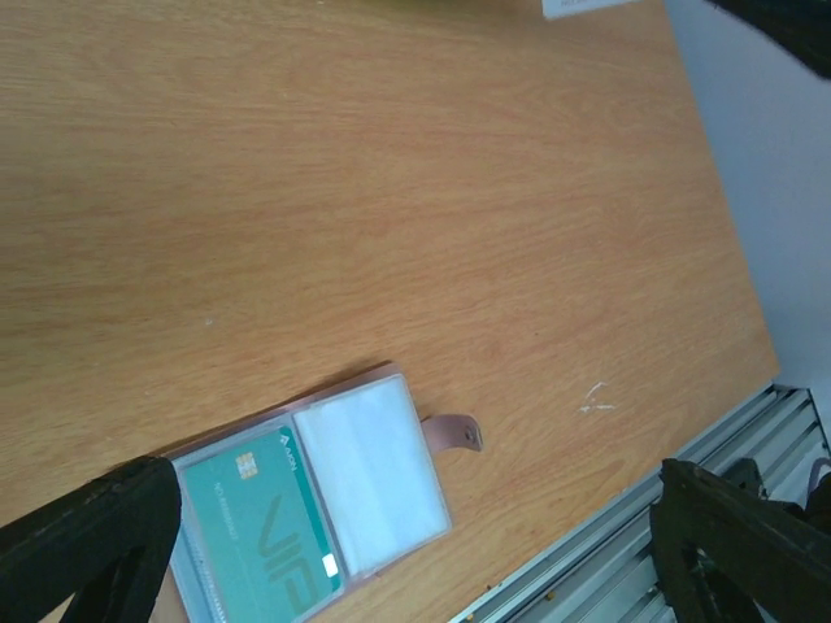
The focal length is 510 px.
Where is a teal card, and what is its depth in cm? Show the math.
Position in the image: (273, 565)
Edges: (204, 550), (320, 513)
Span in pixels = sqrt((320 - 204)^2 + (550 - 513)^2) = 122 px
True span: about 5.5 cm
Distance from the camera = focal length * true span / span in pixels = 510 * 5.5 / 122 = 23.0 cm
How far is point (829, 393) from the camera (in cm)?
63.0
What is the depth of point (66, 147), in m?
0.23
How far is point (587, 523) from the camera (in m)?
0.38
